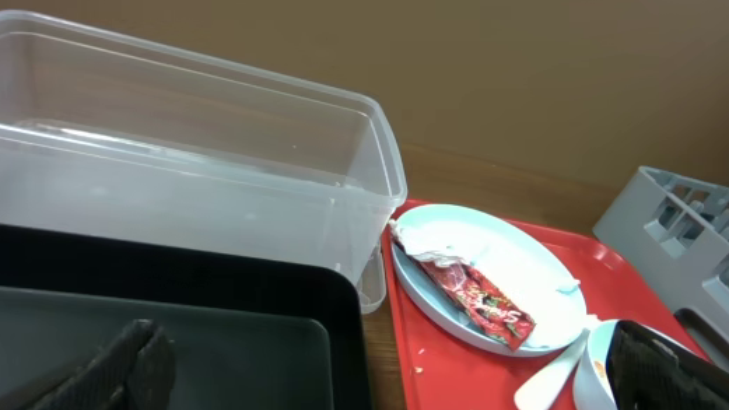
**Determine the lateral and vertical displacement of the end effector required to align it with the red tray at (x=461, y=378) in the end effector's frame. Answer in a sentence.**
The offset is 5 centimeters to the right and 19 centimeters down.

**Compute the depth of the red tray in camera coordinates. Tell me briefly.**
Depth: 32 centimeters.

